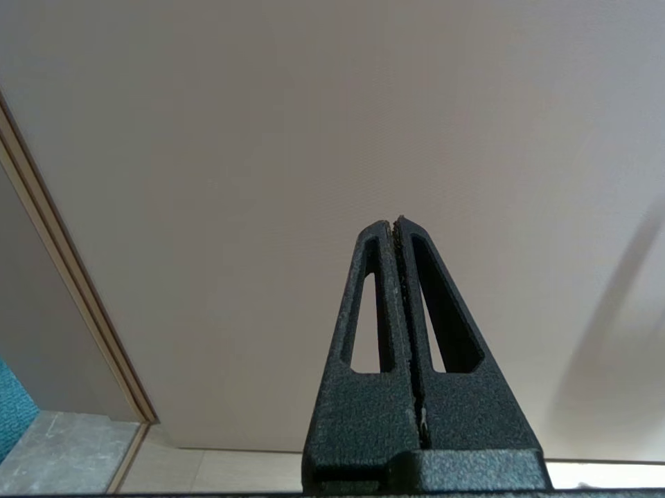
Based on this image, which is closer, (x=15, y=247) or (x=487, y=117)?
(x=487, y=117)

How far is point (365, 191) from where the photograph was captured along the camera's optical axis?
54.4 cm

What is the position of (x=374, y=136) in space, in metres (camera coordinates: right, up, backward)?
(0.047, 0.124, -0.503)

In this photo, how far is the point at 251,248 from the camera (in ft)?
2.025

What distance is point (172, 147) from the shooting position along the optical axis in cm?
54.8

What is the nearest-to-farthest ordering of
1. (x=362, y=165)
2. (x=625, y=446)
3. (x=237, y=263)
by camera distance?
(x=362, y=165) < (x=237, y=263) < (x=625, y=446)

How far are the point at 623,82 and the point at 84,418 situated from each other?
1.169 m

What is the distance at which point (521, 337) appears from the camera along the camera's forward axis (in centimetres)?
65.1

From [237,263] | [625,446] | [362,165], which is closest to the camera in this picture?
[362,165]

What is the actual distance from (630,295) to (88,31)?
2.364 ft

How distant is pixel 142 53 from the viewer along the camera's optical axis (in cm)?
48.9

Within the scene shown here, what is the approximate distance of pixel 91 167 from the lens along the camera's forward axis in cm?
58.2

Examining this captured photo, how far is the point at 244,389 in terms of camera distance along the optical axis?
2.622ft

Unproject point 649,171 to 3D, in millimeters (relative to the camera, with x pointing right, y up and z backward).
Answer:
(351, 85, -487)

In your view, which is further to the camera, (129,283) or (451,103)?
(129,283)

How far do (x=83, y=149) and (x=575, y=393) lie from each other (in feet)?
2.593

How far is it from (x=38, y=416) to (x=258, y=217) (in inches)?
34.56

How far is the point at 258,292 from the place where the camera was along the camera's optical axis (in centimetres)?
66.3

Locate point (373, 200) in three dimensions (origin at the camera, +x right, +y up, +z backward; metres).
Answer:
(0.051, 0.059, -0.550)

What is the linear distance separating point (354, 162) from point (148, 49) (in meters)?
0.246

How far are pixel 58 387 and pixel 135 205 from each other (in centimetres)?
63.0

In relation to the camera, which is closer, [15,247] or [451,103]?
[451,103]

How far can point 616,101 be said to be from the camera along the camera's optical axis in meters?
0.448
